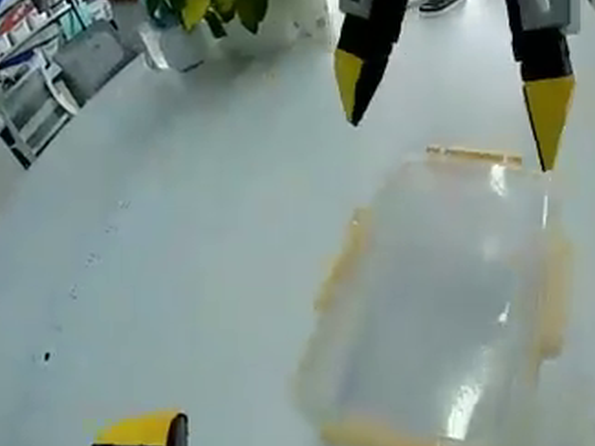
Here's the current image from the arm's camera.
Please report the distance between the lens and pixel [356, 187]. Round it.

34 centimeters

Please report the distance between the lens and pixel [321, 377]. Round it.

24 centimeters

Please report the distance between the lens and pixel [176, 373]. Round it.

28 centimeters

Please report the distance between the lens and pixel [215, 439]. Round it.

23 centimeters

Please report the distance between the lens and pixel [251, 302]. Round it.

30 centimeters

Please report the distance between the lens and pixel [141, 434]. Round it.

9 centimeters

